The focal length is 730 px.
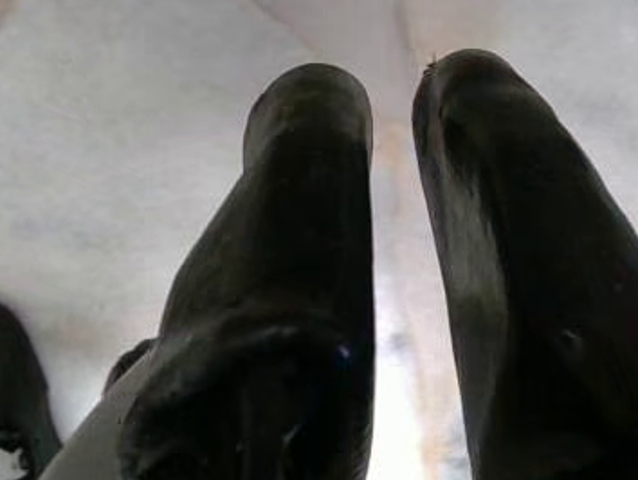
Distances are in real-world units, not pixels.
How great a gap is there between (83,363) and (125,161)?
17.7cm

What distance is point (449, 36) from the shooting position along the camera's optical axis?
591mm

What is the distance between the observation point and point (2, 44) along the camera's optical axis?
0.63m

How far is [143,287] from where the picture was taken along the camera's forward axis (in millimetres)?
641

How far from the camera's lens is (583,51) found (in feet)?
1.96

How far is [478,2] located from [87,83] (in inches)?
13.22

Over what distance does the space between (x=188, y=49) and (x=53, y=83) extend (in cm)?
11.7

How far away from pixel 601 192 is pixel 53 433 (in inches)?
25.75

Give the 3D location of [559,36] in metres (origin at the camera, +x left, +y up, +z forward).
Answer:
(-0.205, 0.173, 0.598)

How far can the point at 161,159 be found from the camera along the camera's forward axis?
0.63 meters

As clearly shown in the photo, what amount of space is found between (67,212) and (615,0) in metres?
0.50

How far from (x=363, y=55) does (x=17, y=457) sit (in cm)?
41.9

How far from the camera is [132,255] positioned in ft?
2.10

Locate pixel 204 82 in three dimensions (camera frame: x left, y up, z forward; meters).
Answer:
(0.097, 0.134, 0.622)

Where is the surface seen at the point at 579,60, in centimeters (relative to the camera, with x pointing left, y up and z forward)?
(-22.3, 15.3, 60.0)

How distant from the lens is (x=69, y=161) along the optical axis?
63.2 cm

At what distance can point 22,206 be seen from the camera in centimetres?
63.9

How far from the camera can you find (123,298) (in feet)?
2.11
